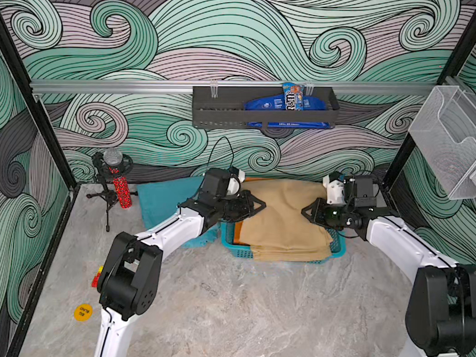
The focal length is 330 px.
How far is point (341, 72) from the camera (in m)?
0.958
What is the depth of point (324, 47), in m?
0.905
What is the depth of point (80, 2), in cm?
82.1
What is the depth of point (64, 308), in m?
0.918
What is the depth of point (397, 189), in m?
1.229
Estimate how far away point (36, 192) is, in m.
1.051
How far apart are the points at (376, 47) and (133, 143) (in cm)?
79.9
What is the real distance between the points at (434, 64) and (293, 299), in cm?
77.3
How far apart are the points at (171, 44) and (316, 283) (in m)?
0.788
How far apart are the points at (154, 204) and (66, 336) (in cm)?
47.2
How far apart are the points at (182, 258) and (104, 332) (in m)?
0.438
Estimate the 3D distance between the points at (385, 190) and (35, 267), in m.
1.262
